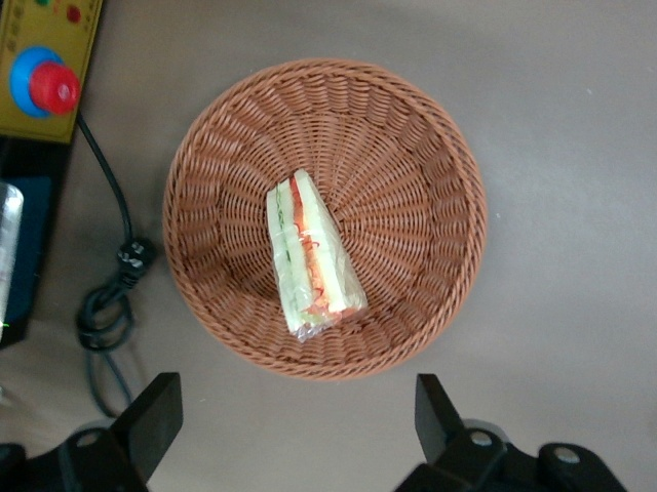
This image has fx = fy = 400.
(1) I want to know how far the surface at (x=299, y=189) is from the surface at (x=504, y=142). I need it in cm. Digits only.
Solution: 20.7
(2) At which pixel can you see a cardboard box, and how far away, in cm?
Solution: cardboard box not visible
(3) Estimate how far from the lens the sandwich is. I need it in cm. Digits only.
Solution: 31.8
